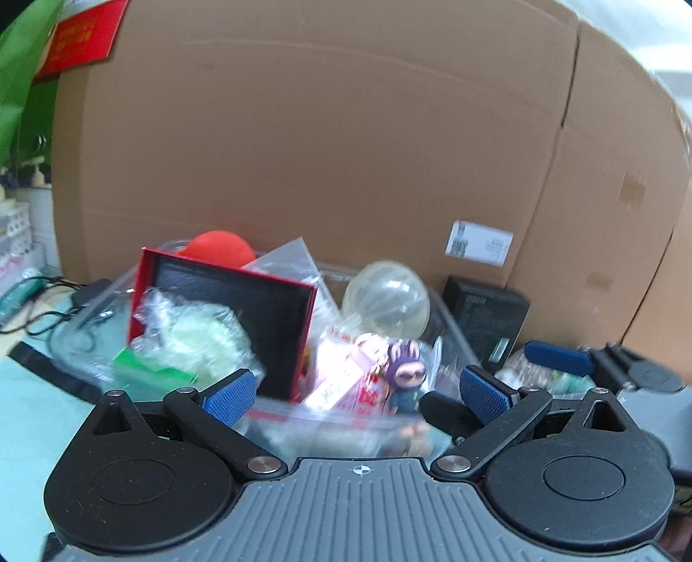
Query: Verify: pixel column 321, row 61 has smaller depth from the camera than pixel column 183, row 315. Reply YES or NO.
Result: NO
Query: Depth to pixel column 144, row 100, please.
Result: roughly 26.2cm
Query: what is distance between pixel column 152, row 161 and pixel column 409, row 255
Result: roughly 32.8cm
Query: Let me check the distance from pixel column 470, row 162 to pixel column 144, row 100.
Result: roughly 38.3cm
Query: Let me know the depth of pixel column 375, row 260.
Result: roughly 36.9cm
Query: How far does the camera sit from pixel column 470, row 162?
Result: roughly 31.5cm
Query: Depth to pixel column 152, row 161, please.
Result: roughly 30.0cm
